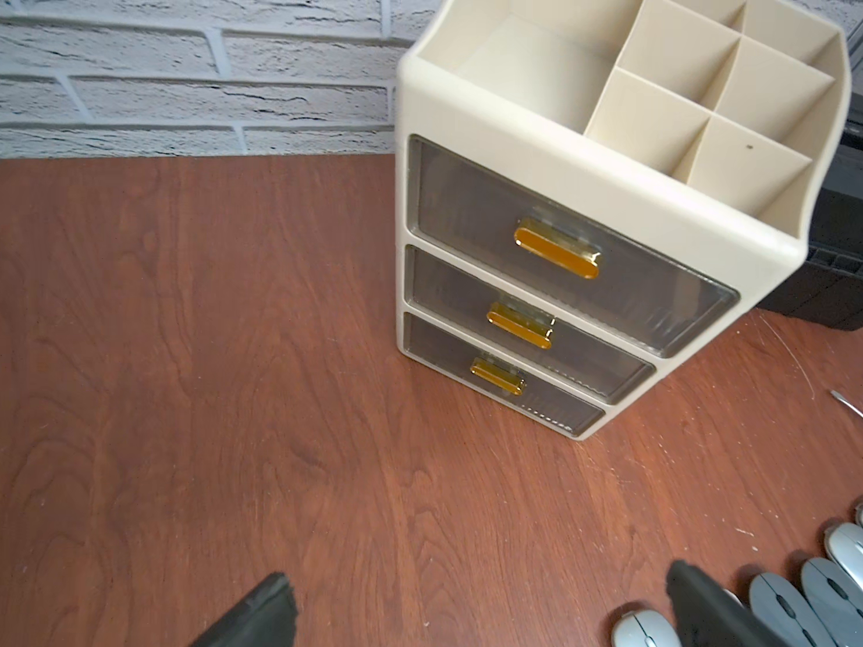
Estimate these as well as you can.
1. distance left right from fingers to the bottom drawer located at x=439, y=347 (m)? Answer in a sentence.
The arm's lateral step to align the jaws with the bottom drawer located at x=439, y=347 is 0.043 meters to the left.
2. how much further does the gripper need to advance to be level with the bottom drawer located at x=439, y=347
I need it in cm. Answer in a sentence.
To be level with the bottom drawer located at x=439, y=347, the gripper must still advance 25.7 centimeters.
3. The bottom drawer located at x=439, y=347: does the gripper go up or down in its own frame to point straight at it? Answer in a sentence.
To aim directly at the bottom drawer located at x=439, y=347, the end effector must shift, in its own frame, down.
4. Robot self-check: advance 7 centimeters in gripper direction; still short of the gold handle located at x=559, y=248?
Yes.
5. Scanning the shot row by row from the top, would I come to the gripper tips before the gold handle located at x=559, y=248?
No.
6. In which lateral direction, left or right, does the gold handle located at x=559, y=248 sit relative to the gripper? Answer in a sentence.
The gold handle located at x=559, y=248 lies to the gripper's right.
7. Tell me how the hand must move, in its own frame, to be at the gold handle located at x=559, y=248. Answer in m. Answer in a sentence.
The fingertips will meet the gold handle located at x=559, y=248 after a gripper-frame move of 0.040 meters to the right, 0.041 meters up and 0.156 meters forward.
